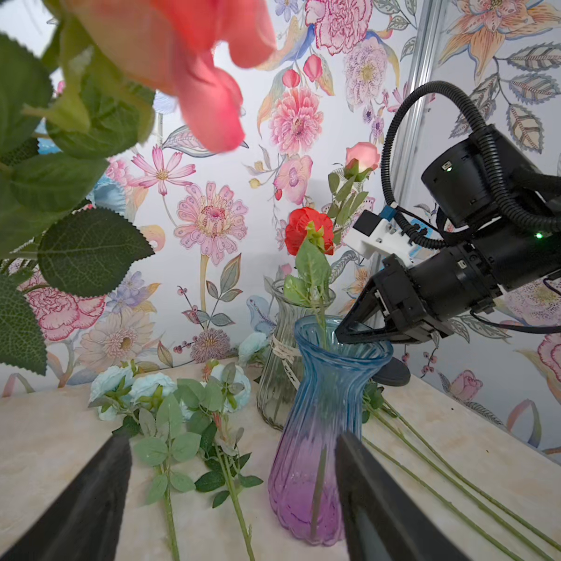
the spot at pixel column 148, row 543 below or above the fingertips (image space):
Below.
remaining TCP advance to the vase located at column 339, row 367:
177 mm.
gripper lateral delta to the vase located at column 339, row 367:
Right by 105 mm.
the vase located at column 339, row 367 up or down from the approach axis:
Down.
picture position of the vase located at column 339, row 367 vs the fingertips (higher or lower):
Higher.
